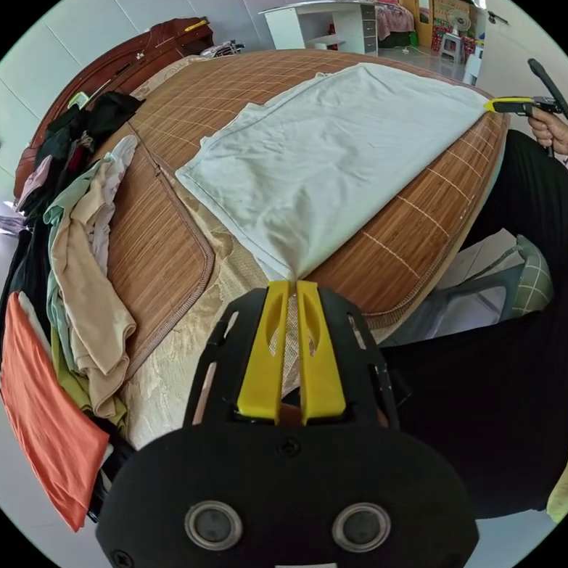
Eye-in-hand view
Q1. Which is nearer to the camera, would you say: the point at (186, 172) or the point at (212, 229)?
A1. the point at (212, 229)

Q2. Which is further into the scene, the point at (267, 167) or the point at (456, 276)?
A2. the point at (456, 276)

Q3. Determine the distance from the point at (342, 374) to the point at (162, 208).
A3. 20.2 in

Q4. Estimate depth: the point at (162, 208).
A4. 16.6 in

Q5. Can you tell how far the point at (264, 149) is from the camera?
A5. 14.0 in

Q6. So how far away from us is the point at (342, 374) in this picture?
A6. 2.8 in

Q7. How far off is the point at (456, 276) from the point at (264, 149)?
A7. 40.7 in

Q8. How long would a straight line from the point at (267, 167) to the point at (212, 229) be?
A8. 5.8 in

